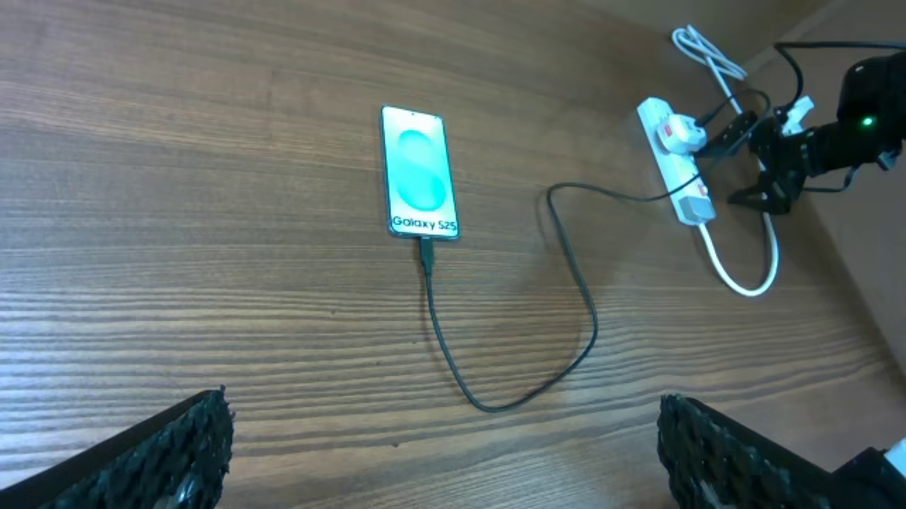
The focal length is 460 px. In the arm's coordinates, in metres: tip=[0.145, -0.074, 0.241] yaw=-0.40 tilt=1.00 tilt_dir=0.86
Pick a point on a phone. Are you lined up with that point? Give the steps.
Phone: at (422, 217)
Going straight down, the gripper lands at: (284, 466)
Error right in the picture: about 0.088 m
Error up in the picture: about 0.214 m
Picture right, in the arm's axes = (cos(yaw), sin(yaw)) = (cos(-0.40), sin(-0.40)) = (0.921, -0.389)
Picture up, in the arm's axes = (-sin(yaw), cos(yaw)) = (0.389, 0.921)
Move = error right * picture right + error up * picture up = 0.088 * (0.921, -0.389) + 0.214 * (0.389, 0.921) = (0.164, 0.163) m
New position = tip + move = (0.145, -0.074) + (0.164, 0.163) = (0.309, 0.089) m
Distance to move = sqrt(0.164^2 + 0.163^2) = 0.231 m
Lined up (within 0.02 m)? 0.231 >= 0.02, so no
